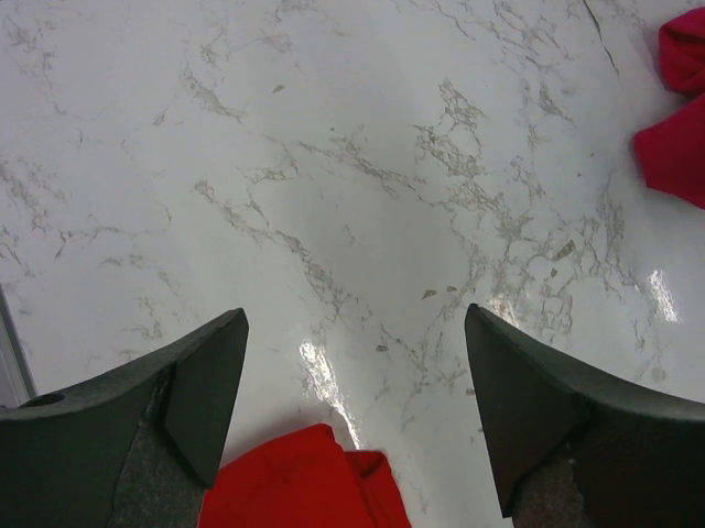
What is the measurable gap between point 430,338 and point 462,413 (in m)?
0.070

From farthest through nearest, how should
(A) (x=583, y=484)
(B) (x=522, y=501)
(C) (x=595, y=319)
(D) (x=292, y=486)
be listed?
(C) (x=595, y=319) → (D) (x=292, y=486) → (B) (x=522, y=501) → (A) (x=583, y=484)

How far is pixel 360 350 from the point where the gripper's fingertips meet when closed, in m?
0.231

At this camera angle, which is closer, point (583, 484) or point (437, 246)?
point (583, 484)

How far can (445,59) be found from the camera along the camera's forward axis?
393 millimetres

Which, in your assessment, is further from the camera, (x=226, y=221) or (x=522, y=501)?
(x=226, y=221)

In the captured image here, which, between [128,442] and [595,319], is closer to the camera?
[128,442]

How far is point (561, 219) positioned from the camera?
38.3 centimetres

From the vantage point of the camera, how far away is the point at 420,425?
36.9cm

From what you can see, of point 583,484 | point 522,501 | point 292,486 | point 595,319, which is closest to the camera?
point 583,484

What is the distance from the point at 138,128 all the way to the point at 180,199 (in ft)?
0.252

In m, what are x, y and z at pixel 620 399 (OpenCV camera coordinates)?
(0.046, 0.023, 0.075)

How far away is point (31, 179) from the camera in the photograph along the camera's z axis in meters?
0.381

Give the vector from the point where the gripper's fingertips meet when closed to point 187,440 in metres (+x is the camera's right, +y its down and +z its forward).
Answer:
(-0.038, 0.022, -0.050)

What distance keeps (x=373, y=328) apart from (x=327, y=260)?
7.2 centimetres

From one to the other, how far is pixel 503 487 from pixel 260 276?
0.971 feet

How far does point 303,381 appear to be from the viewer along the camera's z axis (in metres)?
0.371

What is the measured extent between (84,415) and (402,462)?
0.345 meters

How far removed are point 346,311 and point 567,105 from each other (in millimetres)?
275

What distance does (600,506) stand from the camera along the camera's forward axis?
0.070 m

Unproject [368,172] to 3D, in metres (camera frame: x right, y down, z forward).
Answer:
(0.009, -0.083, 0.385)

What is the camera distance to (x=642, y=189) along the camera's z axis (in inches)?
15.19

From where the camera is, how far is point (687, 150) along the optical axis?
0.346 m

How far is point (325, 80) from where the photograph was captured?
39.1cm

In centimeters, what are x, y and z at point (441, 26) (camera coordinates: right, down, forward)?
(7.6, -22.0, 39.5)

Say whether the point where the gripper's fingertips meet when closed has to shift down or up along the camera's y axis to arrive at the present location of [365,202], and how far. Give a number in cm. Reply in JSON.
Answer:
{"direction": "up", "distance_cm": 7.4}

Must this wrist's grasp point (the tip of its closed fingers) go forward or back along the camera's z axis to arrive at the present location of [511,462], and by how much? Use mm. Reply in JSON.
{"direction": "back", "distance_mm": 43}
